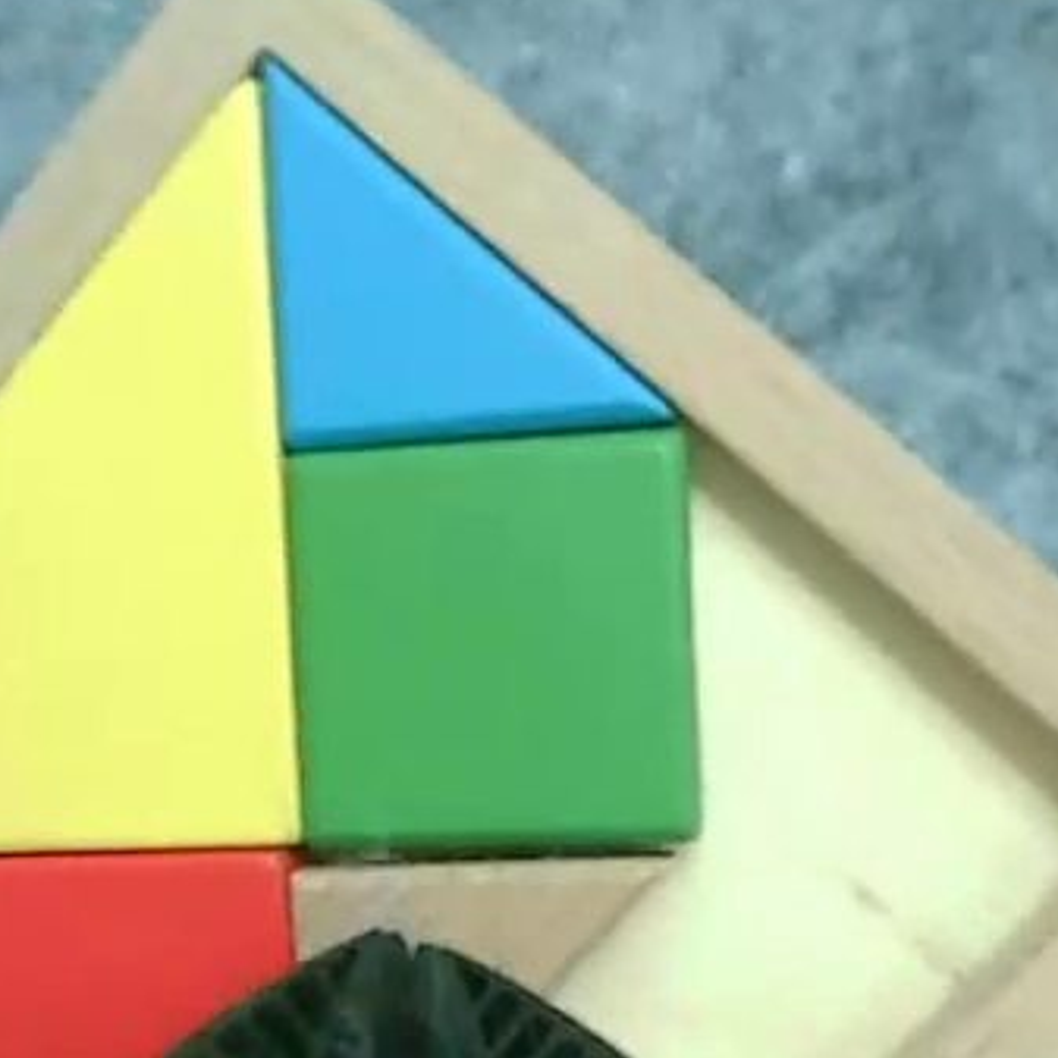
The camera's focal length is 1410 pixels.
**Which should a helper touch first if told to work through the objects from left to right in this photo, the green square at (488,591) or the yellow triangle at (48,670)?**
the yellow triangle

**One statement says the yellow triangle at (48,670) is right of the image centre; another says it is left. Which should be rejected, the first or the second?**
the first

